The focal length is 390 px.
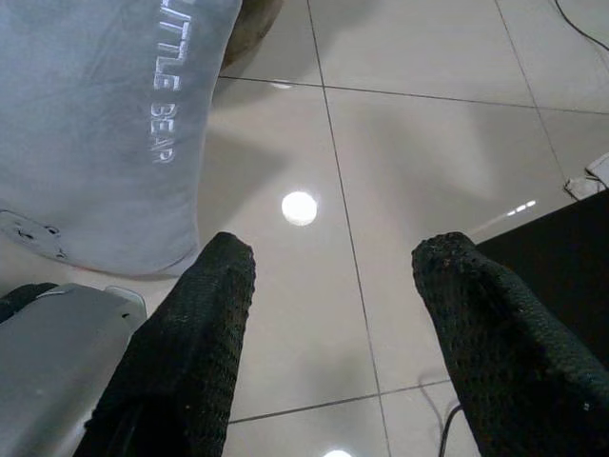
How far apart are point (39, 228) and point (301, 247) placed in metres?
0.365

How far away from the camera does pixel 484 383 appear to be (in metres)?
0.070

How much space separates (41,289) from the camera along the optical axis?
242 millimetres

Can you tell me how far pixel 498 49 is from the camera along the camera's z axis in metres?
0.990

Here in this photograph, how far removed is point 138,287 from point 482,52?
0.958 m

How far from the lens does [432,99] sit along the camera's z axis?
2.851 ft

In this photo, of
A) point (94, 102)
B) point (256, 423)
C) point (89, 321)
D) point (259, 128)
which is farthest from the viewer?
point (259, 128)

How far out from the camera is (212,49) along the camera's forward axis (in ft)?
1.113

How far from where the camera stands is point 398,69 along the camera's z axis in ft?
2.853

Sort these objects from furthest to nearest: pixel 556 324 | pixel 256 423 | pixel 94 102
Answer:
1. pixel 256 423
2. pixel 94 102
3. pixel 556 324

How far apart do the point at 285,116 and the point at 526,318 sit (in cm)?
71.8

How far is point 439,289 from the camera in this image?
0.088 metres

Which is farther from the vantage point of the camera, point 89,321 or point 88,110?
point 88,110

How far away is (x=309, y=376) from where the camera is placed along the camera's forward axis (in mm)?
580

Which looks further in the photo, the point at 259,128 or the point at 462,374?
the point at 259,128

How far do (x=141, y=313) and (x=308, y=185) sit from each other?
1.506 feet

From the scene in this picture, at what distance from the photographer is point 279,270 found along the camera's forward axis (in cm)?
61.9

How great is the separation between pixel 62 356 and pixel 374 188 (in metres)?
0.626

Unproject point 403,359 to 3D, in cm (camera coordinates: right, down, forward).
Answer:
(16.2, 21.9, 63.4)

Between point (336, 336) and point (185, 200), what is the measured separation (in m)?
0.322

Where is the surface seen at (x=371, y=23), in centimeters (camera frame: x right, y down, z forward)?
(15.4, -47.1, 89.5)

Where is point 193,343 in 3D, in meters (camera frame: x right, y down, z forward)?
(-0.017, 0.018, 0.060)

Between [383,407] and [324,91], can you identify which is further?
[324,91]
